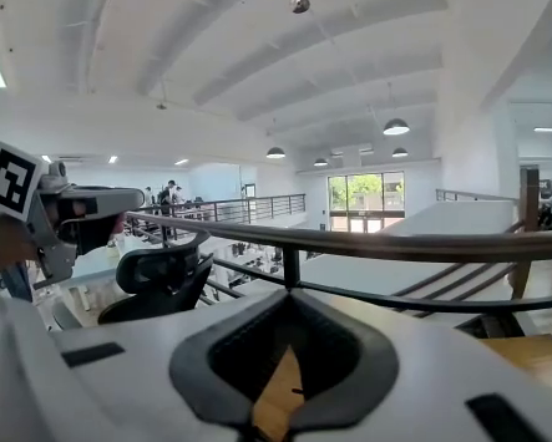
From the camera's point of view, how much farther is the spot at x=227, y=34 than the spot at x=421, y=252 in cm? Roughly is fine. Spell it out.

one hundred fifty-six centimetres

